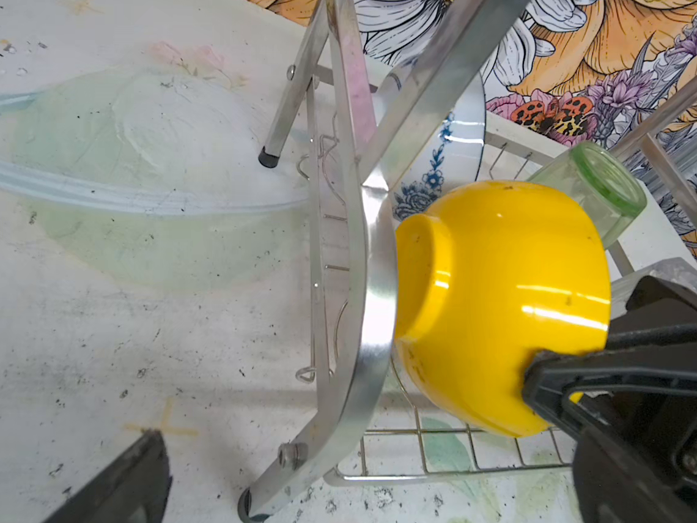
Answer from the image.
- the green tumbler offset from gripper (L/R): 15.7 centimetres right
- gripper tip distance to the blue-and-white bowl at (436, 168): 16.7 centimetres
- the dish rack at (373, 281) horizontal offset from tool tip: 0.1 centimetres right
- remaining gripper advance to the dish rack: 4.1 centimetres
- Gripper-view vertical move to the dish rack: Up
- forward reach from the jaw tips to the green tumbler: 19.3 centimetres
